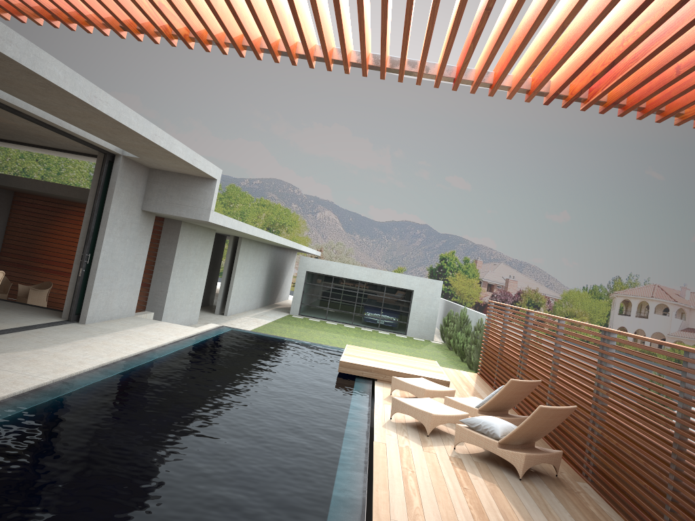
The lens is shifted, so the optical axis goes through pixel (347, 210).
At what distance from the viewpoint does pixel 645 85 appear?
3265 millimetres

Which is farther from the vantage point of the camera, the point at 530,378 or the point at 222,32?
the point at 530,378

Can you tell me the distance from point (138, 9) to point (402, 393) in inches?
323

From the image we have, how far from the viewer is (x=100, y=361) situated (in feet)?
27.7

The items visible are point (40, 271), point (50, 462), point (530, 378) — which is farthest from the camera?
point (40, 271)

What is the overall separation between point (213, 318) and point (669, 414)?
1734 centimetres

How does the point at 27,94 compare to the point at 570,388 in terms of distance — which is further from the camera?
the point at 570,388

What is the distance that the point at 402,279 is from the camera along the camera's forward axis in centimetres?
2804

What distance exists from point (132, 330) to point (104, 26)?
8.86m

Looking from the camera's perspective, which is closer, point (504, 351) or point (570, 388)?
point (570, 388)

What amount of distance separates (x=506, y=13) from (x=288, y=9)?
1.20 metres

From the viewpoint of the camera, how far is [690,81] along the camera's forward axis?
2992 millimetres

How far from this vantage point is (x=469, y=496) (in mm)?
5621

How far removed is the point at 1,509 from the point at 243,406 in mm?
3725

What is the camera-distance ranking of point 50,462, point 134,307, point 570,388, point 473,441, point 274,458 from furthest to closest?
1. point 134,307
2. point 570,388
3. point 473,441
4. point 274,458
5. point 50,462

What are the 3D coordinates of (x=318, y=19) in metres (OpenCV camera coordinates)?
(-0.14, -0.95, 2.97)

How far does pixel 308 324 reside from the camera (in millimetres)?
24874

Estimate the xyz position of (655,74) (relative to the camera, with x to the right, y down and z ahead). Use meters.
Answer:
(1.50, -0.66, 2.91)

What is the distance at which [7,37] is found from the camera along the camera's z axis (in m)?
5.52

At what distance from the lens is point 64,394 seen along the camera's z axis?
6578 mm

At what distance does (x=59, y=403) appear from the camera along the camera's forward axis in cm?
620

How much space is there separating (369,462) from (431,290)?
18.4m

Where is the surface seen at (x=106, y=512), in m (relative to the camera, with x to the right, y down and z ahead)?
(-1.63, 2.04, 4.05)
